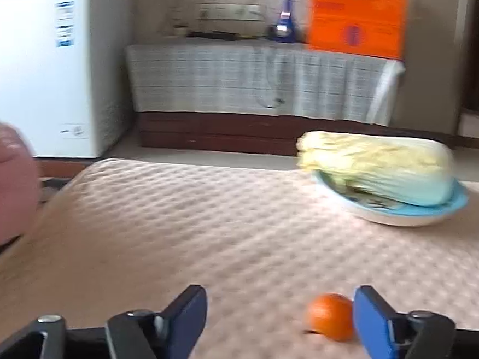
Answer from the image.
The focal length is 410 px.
Passing an item from the spot of the cabbage to the spot of the orange seen at column 329, row 313, which image direction does it move: right or left?

left

Turning the photo upside down by flipping it top to bottom, on which side would the orange seen at column 329, row 313 appear, right or left?

right

If a gradient fades the image to black at its top edge, which of the orange seen at column 329, row 313 or the cabbage would be dimmed more?

the cabbage

Reading the picture as a north-up map, is the orange seen at column 329, row 313 further north than the cabbage?

no

For a time-of-flight sensor at the lens, would the orange seen at column 329, row 313 or the cabbage return its echo earlier? Answer the cabbage or the orange seen at column 329, row 313.

the orange

